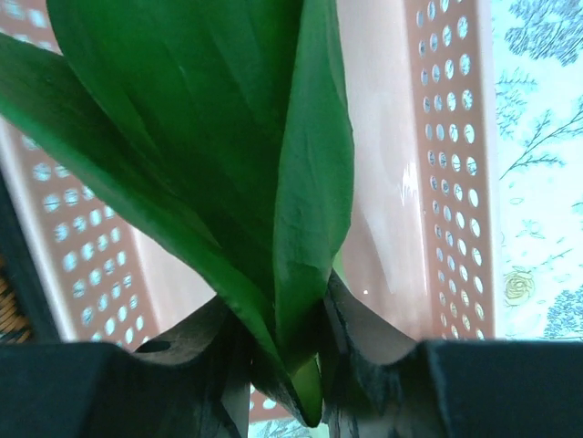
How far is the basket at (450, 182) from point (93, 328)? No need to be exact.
around 203 mm
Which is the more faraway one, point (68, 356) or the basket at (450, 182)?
the basket at (450, 182)
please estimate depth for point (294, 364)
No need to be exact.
around 107 mm
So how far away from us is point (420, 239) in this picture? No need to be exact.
around 260 mm
